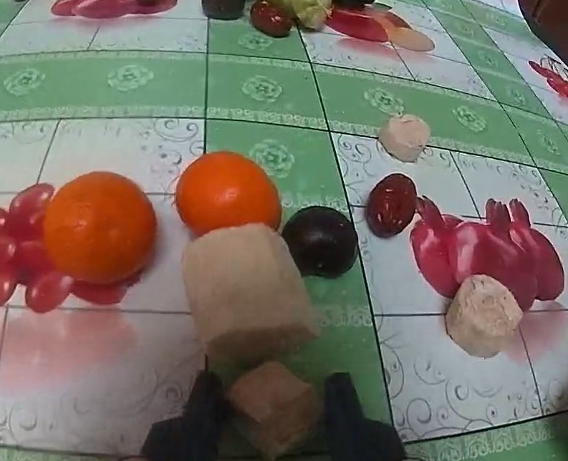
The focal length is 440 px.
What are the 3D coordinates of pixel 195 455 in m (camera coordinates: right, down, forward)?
(-0.018, 0.045, 0.079)

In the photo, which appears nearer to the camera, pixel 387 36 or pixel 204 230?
pixel 204 230

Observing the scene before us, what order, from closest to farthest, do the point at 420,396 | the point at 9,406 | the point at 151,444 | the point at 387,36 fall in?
the point at 151,444 < the point at 9,406 < the point at 420,396 < the point at 387,36

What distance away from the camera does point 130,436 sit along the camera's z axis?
0.360 feet

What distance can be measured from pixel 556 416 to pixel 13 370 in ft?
0.645

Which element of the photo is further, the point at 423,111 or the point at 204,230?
the point at 423,111

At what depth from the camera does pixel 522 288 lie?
0.173 metres

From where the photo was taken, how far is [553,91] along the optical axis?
316 mm

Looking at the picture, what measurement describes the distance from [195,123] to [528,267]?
165 millimetres

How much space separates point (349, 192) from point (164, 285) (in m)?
0.086

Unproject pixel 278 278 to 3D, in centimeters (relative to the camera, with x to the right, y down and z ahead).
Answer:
(-0.2, 1.3, 11.6)

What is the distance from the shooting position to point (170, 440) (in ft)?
0.274

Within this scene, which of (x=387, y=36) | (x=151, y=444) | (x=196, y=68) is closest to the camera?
(x=151, y=444)

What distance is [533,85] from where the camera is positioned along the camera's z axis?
12.16 inches

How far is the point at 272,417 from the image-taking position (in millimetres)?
107

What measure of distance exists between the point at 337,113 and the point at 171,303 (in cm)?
13.0

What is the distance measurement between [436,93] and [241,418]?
22.3 centimetres

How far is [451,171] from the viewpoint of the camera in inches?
8.22

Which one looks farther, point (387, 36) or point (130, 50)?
point (387, 36)

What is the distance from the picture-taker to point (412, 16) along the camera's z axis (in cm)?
32.8

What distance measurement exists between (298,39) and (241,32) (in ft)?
0.116

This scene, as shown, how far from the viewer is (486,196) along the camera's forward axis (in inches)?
8.00

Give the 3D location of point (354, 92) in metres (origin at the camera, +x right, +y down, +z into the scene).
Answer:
(0.038, -0.076, 0.230)
